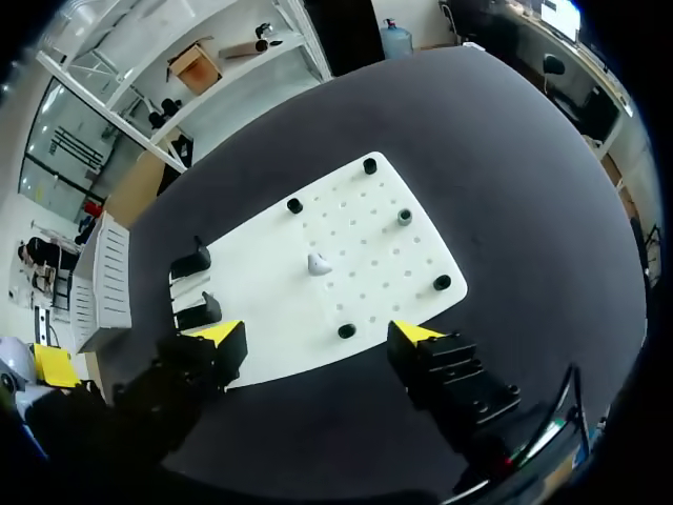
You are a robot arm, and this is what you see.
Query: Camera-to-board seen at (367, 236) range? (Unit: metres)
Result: 0.185 m or so.
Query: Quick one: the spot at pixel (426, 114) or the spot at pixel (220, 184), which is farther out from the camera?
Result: My answer is the spot at pixel (220, 184).
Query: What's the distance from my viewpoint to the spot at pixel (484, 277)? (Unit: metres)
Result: Close to 0.149 m.
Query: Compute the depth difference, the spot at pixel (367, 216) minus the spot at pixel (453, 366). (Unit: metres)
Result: The spot at pixel (367, 216) is 0.126 m farther back.
